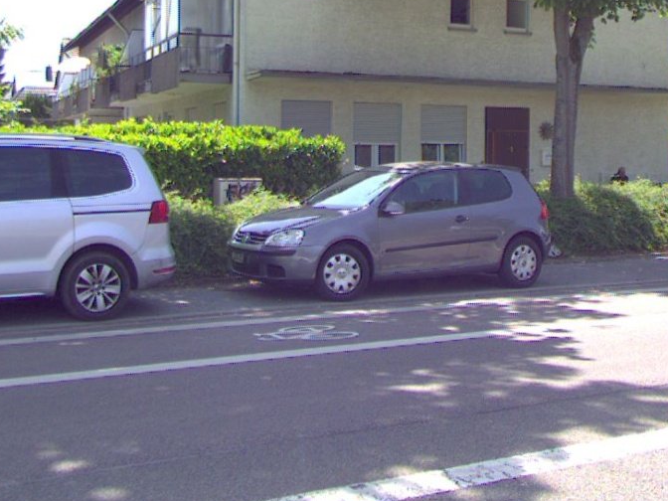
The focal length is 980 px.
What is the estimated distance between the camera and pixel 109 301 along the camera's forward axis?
9516 millimetres

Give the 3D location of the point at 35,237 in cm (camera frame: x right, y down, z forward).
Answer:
(-276, -13, 906)

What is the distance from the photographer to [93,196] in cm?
936

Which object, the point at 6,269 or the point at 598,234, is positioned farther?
the point at 598,234

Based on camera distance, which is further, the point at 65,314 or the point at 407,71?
the point at 407,71

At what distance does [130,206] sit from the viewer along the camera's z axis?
31.3 ft

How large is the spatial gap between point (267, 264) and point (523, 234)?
343 cm

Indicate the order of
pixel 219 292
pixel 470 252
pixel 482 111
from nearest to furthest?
pixel 219 292, pixel 470 252, pixel 482 111

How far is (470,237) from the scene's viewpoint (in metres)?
11.7

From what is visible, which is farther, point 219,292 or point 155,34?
point 155,34

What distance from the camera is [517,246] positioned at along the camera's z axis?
12.1 meters

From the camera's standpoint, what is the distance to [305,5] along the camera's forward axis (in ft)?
73.4

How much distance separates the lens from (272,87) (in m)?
22.3

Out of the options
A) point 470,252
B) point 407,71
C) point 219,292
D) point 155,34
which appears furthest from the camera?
point 155,34

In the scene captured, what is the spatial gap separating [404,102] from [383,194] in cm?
1290

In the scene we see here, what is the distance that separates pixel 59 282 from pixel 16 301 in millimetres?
951

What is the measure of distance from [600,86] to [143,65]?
12.1 meters

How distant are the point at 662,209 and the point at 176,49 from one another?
1179cm

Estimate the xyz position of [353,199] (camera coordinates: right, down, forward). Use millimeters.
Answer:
(207, -553, 10859)

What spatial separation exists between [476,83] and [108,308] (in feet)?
53.7

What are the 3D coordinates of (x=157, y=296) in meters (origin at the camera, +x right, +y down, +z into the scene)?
(-1.81, 0.44, 10.14)

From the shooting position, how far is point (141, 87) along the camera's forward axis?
90.7 ft

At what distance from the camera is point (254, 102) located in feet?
72.6
